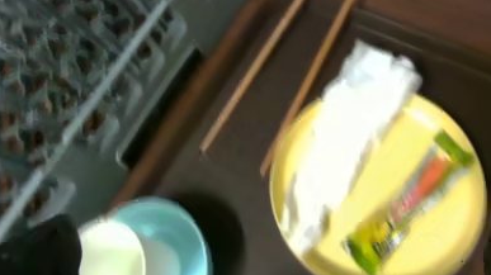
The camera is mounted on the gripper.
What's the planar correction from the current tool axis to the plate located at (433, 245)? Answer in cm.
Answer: Right by 13 cm; down by 18 cm.
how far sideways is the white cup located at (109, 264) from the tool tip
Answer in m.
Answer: Left by 0.13 m.
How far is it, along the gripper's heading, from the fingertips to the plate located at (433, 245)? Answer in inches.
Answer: 8 in.
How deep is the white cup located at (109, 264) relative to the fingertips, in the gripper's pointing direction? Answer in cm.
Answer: 16 cm.
